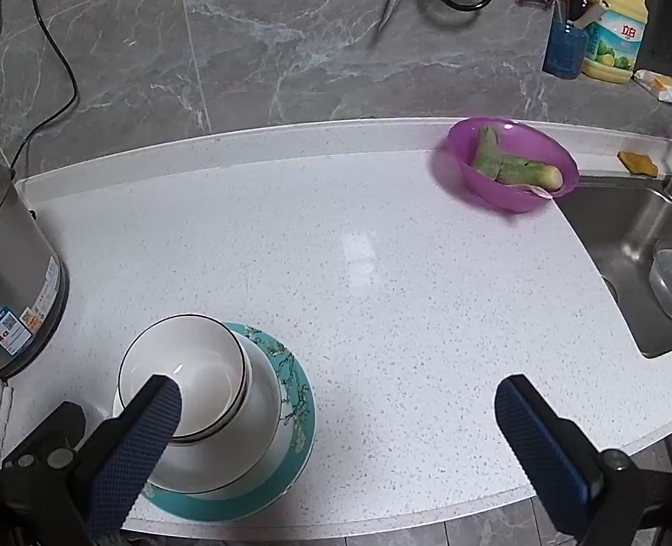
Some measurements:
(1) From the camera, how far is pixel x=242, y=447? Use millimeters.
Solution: Depth: 273 mm.
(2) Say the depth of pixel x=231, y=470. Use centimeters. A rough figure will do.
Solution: 26 cm or so.
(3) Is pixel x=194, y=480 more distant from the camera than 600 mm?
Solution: No.
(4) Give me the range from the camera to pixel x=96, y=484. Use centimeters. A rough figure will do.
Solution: 6 cm, roughly.
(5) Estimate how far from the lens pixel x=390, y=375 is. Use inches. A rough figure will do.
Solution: 16 in.
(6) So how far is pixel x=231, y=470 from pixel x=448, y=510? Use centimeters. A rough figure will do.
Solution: Roughly 21 cm.
